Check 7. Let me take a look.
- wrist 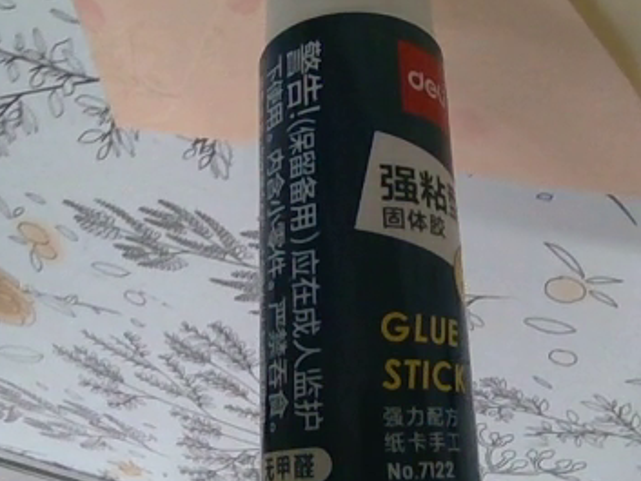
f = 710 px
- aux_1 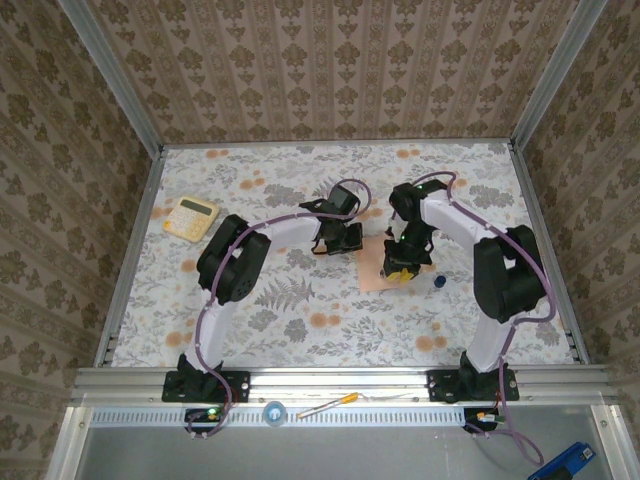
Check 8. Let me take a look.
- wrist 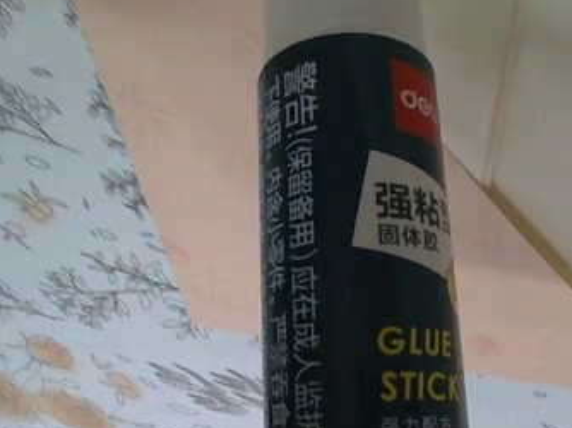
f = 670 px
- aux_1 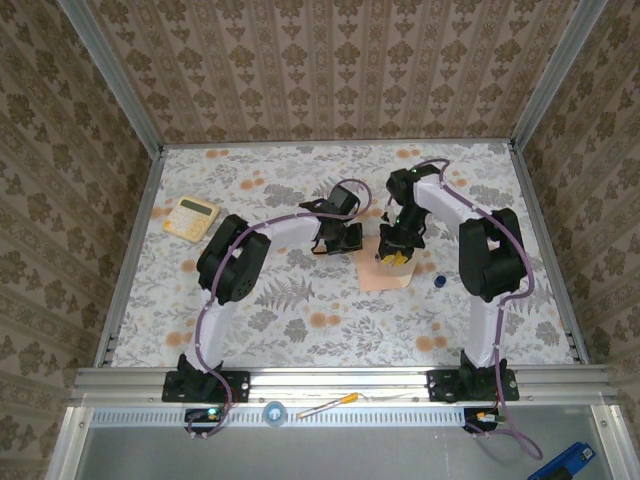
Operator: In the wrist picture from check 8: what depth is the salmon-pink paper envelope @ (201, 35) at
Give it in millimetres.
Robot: ~125 mm.
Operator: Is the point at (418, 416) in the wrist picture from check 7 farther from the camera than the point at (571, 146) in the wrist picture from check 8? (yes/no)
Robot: No.
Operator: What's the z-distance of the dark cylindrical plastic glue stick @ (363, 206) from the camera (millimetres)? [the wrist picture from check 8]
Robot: ~81 mm.
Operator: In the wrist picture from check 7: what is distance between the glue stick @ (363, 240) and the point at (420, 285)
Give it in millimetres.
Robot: ~8 mm.
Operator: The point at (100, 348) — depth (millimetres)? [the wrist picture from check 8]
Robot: ~216 mm.
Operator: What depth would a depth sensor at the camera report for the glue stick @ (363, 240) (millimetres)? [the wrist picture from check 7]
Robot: ~81 mm.
